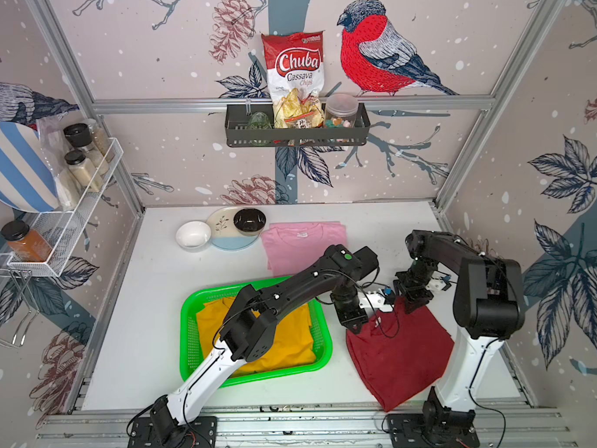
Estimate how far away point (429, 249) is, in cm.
74.9
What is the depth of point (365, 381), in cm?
81.1
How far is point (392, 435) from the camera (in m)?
0.74
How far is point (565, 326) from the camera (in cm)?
75.2
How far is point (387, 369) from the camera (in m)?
0.83
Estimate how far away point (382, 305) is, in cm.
77.3
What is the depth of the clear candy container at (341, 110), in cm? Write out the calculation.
Actual span ≈ 9.1 cm
Edges: (341, 93), (341, 127)
Span in the image = 127 − 93 = 34 px
Focal length ≈ 320 px
Depth = focal length × actual span / span in the image = 320 × 9.1 / 34 = 85.6 cm
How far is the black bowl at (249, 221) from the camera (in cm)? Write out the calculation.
Actual span ≈ 11.9 cm
Edges: (232, 221), (266, 221)
Span in the image = 266 − 232 = 34 px
Depth = focal length × actual span / span in the image = 320 × 11.9 / 34 = 112.0 cm
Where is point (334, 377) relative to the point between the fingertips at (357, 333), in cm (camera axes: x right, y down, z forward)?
-6.4, 11.0, -1.0
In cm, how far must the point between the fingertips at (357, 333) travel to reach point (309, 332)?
12.9
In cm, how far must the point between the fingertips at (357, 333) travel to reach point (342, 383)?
13.1
